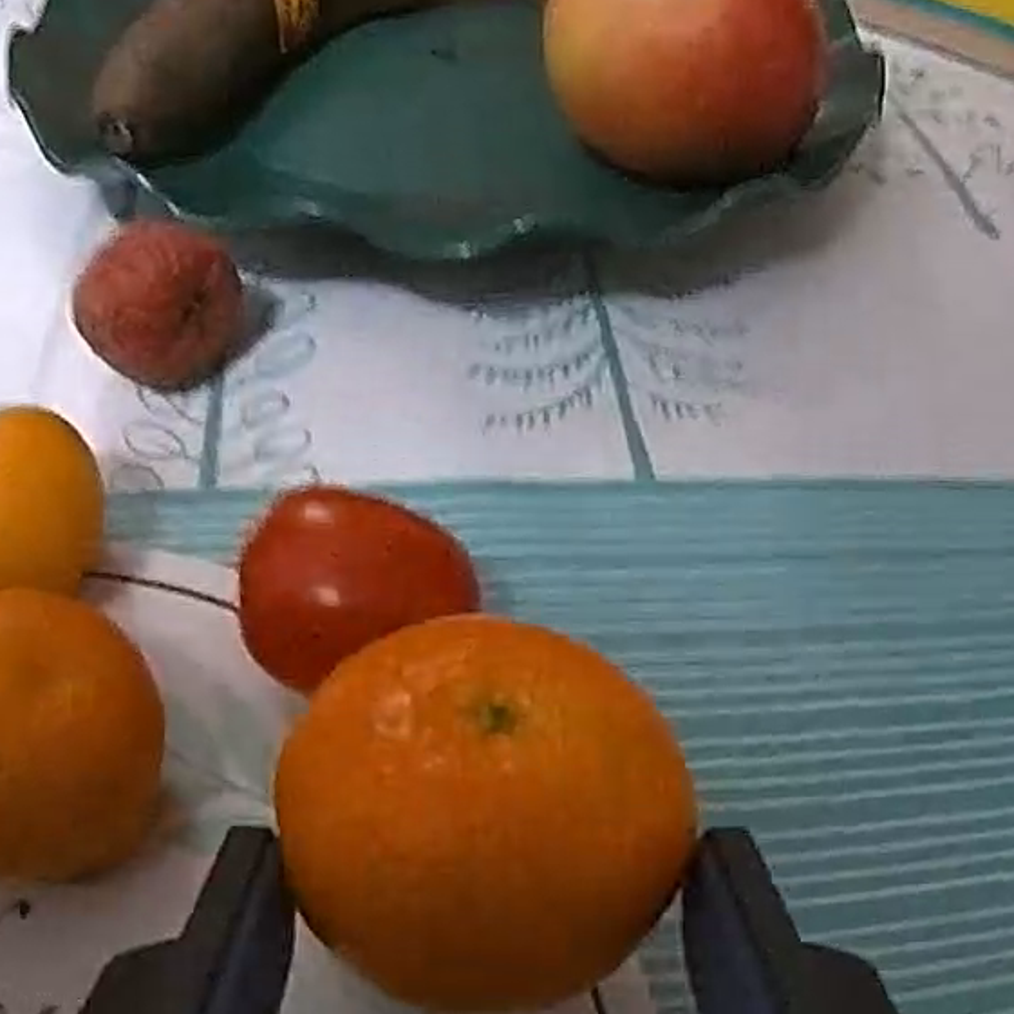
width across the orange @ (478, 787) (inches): 1.7
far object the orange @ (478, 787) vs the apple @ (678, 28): apple
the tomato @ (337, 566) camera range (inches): 6.2
